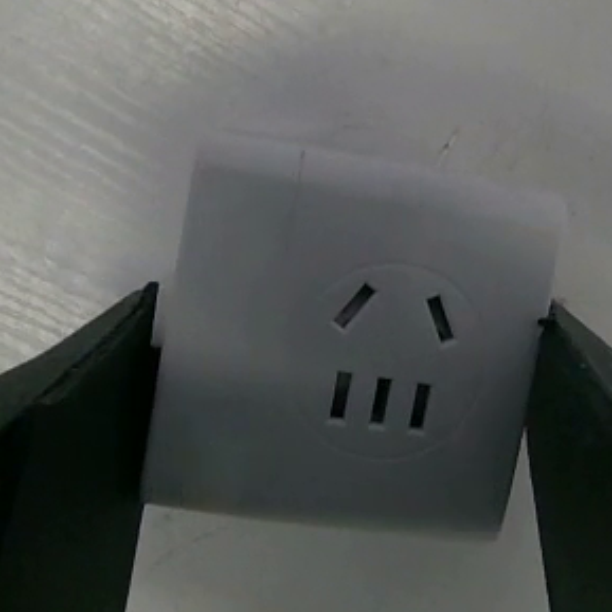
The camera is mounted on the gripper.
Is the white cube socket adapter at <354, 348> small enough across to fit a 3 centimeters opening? No
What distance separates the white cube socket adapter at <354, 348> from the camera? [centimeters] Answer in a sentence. Its depth is about 12.8 centimeters.
